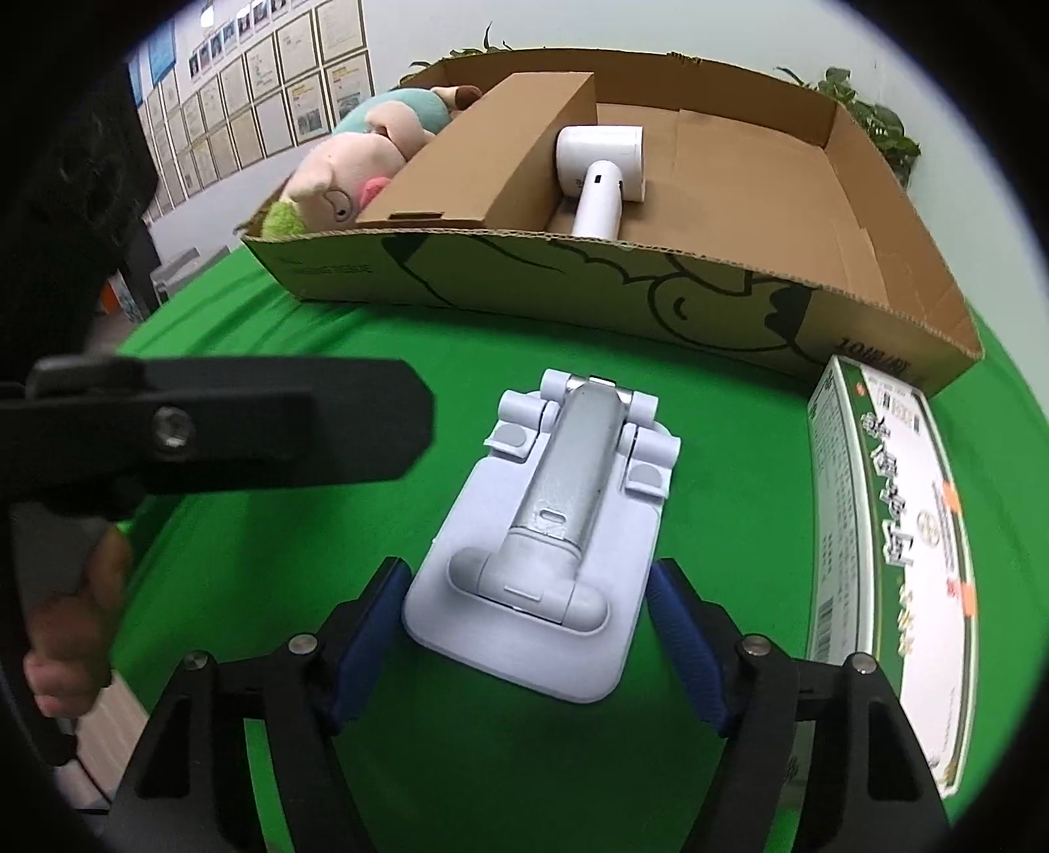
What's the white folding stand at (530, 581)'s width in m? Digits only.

0.062

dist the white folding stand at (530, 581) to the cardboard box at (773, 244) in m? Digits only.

0.261

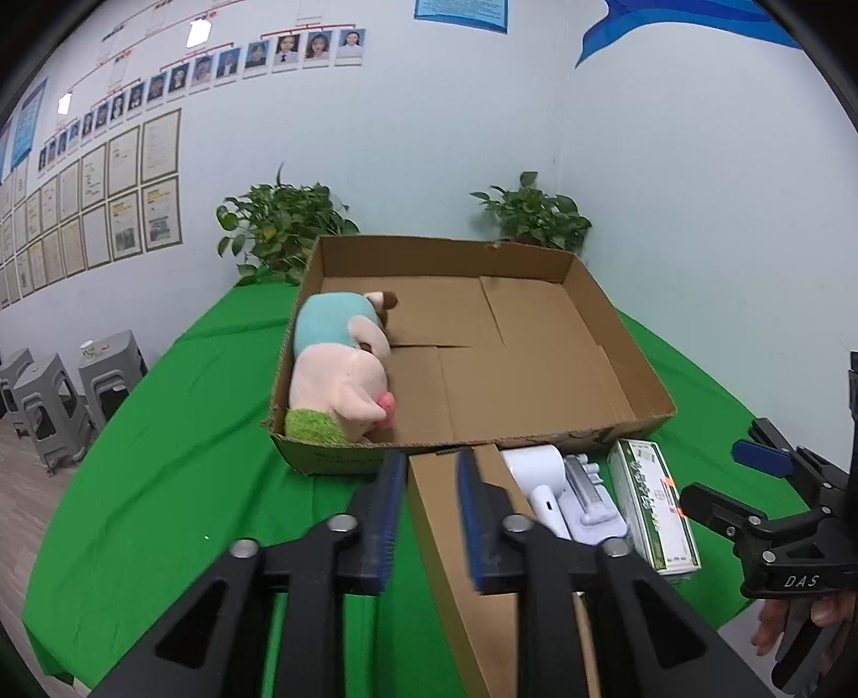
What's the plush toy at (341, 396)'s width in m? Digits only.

0.096

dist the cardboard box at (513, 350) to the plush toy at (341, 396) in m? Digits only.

0.273

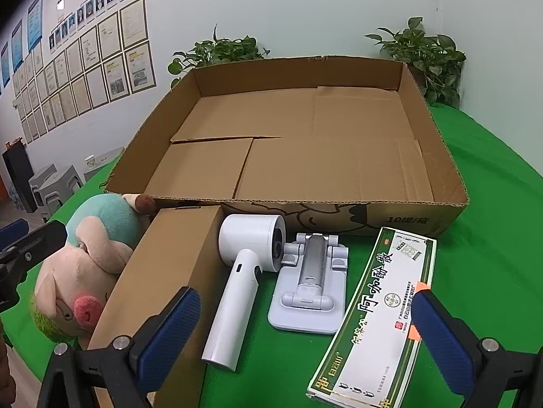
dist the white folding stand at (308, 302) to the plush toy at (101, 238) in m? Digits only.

0.218

